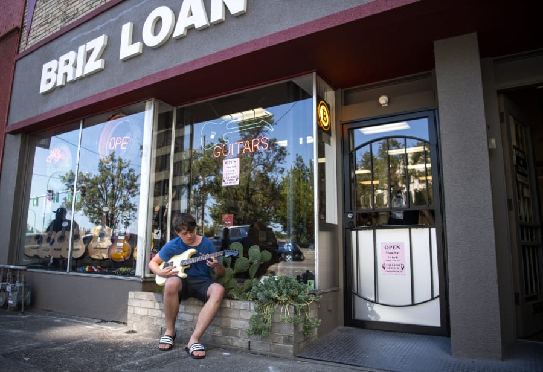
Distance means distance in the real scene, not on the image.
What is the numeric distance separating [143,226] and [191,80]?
2.09 m

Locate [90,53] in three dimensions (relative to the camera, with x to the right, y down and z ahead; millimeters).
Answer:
(-2836, -2075, 6336)

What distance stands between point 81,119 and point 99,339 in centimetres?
385

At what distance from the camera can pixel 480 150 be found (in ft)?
11.8

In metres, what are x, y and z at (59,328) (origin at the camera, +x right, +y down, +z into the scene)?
(-2.64, 1.78, 5.04)

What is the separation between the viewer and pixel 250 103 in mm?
5516

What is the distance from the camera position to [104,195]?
650 centimetres

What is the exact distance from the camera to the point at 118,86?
5.72 meters

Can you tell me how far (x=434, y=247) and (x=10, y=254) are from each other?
6.92 m

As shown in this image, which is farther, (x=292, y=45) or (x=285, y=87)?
(x=285, y=87)

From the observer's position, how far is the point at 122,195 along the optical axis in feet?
20.4

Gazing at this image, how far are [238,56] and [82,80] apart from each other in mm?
3263

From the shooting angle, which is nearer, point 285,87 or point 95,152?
point 285,87

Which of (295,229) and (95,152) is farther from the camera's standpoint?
(95,152)

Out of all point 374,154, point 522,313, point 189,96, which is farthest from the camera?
point 189,96

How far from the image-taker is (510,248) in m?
3.99

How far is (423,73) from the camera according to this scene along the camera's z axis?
4.68 metres

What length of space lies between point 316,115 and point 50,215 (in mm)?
5206

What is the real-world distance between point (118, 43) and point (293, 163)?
322cm

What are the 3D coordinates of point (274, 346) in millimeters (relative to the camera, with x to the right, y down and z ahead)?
(28, 1508, 3809)

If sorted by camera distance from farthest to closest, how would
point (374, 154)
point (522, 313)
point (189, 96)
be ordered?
1. point (189, 96)
2. point (374, 154)
3. point (522, 313)

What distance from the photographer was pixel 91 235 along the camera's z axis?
6.45m

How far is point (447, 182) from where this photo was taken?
12.1ft
